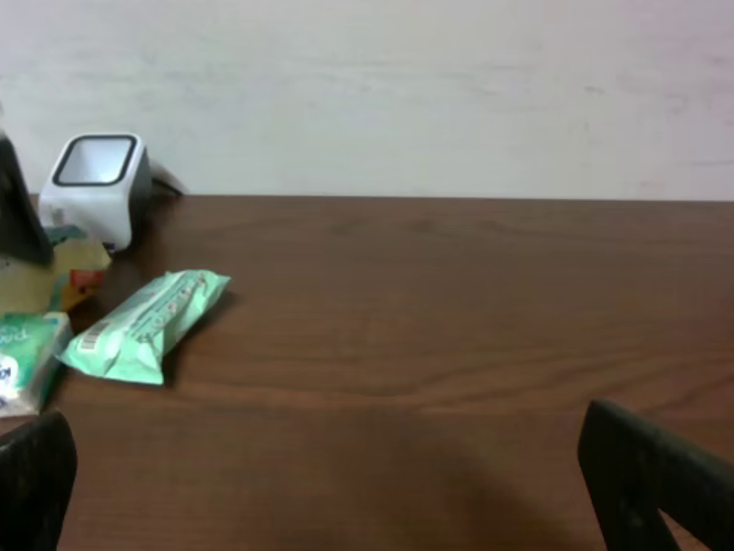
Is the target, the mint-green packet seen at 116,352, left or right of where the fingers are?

Left.

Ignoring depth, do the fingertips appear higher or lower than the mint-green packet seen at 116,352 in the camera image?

Lower.

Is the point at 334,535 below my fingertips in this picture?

Yes.

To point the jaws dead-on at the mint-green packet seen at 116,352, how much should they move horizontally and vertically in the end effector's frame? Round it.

Left: 5 in; down: 4 in.

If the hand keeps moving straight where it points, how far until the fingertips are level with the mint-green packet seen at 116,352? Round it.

8 in.

